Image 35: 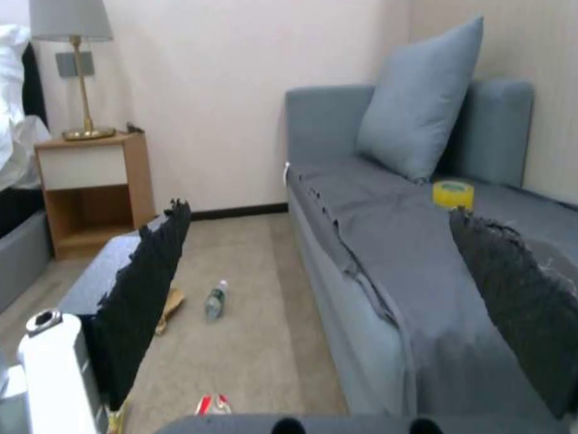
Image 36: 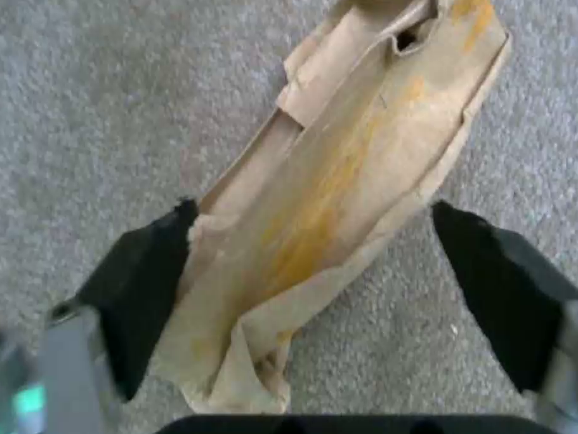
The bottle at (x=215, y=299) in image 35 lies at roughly 112 cm from the camera.
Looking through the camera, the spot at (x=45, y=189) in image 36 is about 14 cm away.
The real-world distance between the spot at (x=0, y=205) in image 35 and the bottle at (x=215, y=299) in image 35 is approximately 96 cm.
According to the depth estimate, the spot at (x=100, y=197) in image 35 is 176 cm from the camera.
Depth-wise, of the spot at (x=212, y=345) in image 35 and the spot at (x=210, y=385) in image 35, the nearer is the spot at (x=210, y=385) in image 35.
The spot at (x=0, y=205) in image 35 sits 127 cm from the camera.
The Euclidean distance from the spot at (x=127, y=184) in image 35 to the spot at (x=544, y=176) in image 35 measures 175 cm.
